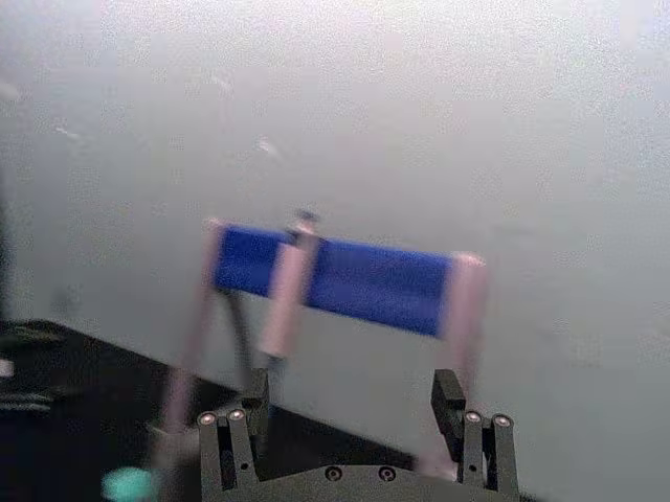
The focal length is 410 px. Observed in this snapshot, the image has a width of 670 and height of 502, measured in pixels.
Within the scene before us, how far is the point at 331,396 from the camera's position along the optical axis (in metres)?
0.551

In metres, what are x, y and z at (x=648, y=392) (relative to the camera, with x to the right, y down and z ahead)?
(0.299, 0.134, 0.387)

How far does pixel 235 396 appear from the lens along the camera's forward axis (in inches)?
23.90

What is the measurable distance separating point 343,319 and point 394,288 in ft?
0.588

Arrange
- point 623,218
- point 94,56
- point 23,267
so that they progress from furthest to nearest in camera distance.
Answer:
1. point 23,267
2. point 94,56
3. point 623,218

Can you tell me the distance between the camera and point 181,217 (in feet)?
2.080

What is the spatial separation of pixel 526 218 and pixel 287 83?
1.070 ft

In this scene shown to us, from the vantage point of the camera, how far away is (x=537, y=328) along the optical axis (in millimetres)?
423

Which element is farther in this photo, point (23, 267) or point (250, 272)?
point (23, 267)

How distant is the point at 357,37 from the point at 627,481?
1.790 feet

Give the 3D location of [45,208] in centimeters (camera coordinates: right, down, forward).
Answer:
(-55.3, -8.2, 78.7)

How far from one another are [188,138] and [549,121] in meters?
0.471

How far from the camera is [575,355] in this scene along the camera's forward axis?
16.17 inches

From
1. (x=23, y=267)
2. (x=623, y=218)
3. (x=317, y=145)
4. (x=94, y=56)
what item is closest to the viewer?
(x=623, y=218)

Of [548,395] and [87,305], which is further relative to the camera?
[87,305]

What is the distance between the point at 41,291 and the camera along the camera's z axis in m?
0.838

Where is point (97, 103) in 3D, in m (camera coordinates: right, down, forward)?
(-0.391, -0.248, 0.681)

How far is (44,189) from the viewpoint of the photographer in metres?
0.780

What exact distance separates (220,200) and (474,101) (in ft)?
1.187

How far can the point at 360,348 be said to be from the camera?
0.522m

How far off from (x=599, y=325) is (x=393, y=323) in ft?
0.692

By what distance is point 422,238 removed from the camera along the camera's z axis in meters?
0.468

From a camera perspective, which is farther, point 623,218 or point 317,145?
point 317,145
